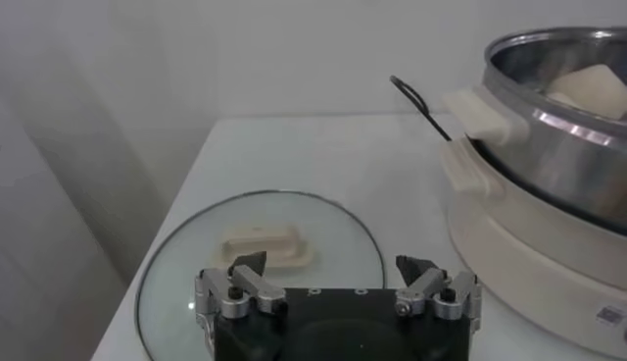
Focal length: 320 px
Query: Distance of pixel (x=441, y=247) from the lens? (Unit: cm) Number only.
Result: 41.1
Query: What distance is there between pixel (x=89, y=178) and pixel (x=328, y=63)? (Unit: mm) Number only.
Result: 623
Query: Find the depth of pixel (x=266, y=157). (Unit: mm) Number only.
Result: 574
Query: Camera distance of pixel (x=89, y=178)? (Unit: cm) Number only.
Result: 76.4
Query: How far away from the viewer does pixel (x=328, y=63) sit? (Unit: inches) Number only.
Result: 24.6
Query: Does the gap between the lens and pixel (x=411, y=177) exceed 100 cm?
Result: no
